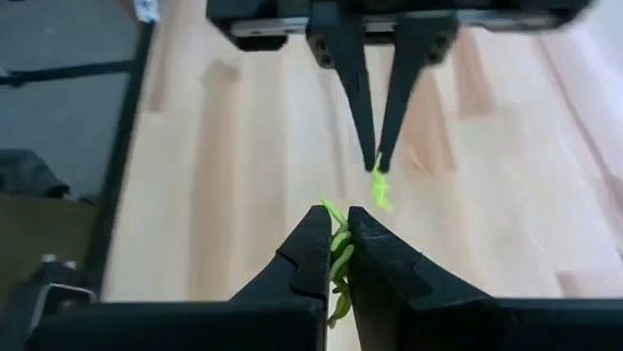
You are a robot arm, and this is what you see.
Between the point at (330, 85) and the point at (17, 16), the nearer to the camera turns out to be the point at (330, 85).
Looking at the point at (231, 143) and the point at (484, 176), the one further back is the point at (231, 143).
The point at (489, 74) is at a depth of 31.6 cm.
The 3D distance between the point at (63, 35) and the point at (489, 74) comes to 210.4 cm.
